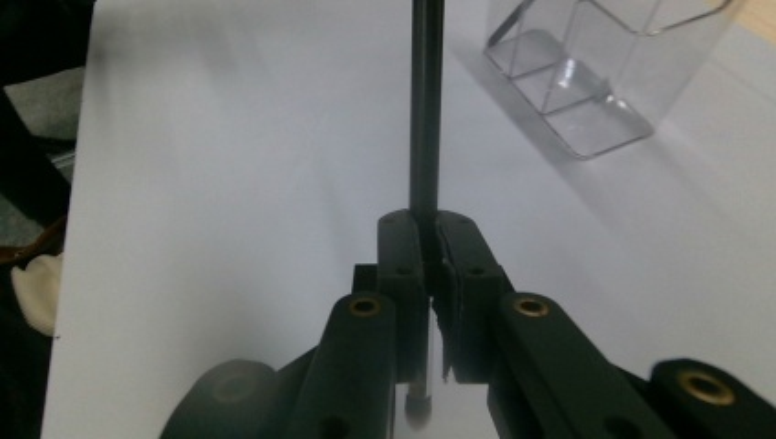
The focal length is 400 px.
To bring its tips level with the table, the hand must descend 0.100 m.
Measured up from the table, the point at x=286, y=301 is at 0.000 m.
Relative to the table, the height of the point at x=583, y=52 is 0.061 m.
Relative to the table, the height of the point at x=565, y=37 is 0.061 m.
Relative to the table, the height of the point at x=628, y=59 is 0.073 m.
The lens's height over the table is 0.200 m.
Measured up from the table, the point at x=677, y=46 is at 0.071 m.
